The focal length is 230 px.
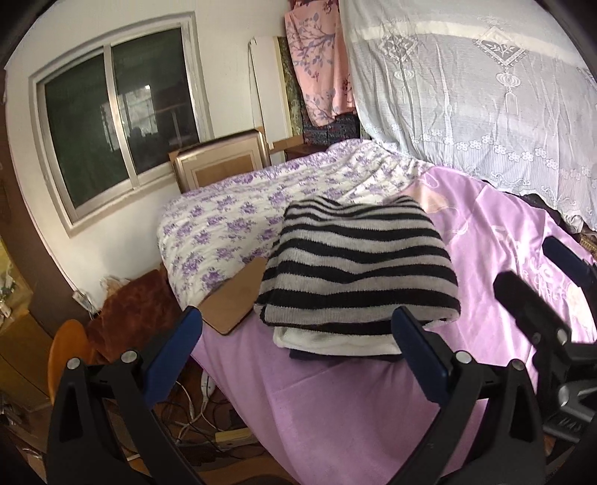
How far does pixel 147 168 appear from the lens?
109.0cm

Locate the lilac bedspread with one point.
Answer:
(496,239)

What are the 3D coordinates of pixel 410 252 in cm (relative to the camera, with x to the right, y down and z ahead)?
(12.1, 0.7, 22.8)

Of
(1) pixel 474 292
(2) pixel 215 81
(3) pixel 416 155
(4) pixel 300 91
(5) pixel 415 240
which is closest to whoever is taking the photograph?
(5) pixel 415 240

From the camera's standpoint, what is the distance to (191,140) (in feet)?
3.868

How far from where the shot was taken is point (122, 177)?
3.279 ft

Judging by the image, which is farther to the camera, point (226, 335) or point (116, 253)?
point (116, 253)

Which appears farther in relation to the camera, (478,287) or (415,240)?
(478,287)

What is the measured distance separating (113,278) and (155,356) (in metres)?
1.587

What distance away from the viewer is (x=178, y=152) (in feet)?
3.567

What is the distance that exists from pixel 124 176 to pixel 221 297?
1177 mm

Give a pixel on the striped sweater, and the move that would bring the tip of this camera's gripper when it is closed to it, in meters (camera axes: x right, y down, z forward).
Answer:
(355, 269), offset (0.060, -0.010, 0.108)

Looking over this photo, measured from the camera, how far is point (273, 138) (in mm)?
1457

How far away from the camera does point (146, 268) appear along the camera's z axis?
1297 mm

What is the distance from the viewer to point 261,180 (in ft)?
2.730

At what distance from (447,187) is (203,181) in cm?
123.7

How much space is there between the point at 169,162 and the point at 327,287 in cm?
134.4

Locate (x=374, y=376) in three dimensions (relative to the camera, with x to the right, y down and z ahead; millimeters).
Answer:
(101, 174, 258)

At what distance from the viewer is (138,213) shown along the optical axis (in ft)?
3.691
